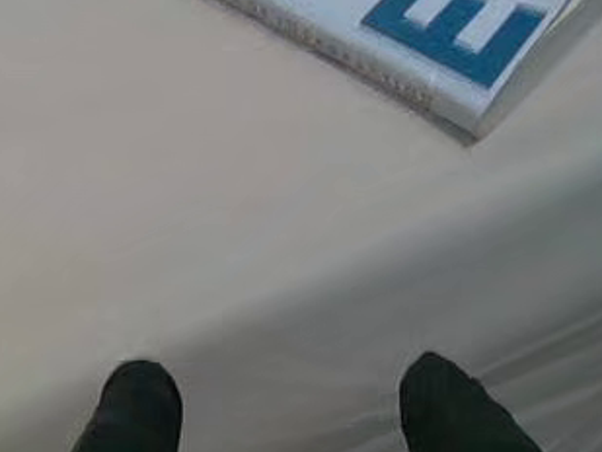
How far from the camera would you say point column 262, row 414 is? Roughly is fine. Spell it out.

Eighteen centimetres.

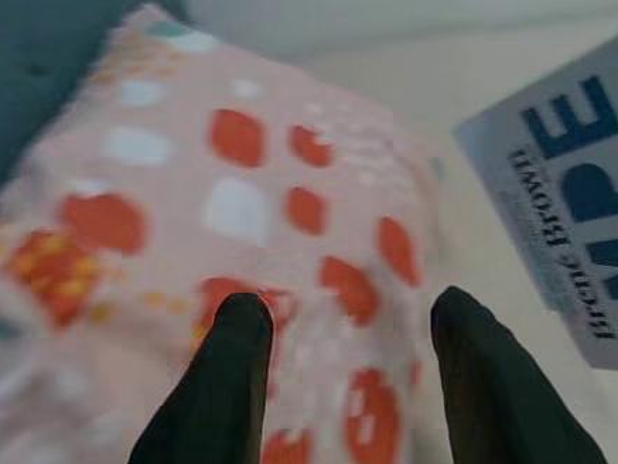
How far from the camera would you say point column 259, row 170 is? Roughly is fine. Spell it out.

Forty-one centimetres.

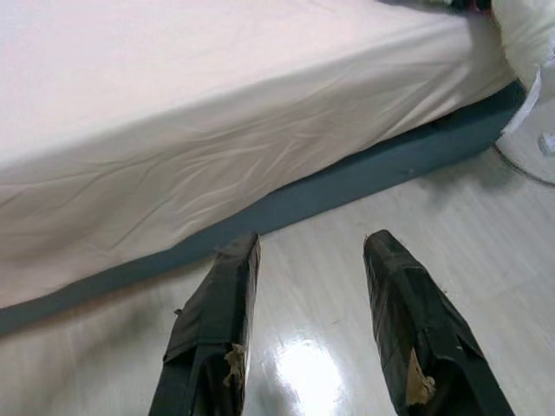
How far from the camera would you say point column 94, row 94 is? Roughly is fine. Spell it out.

Forty-four centimetres.

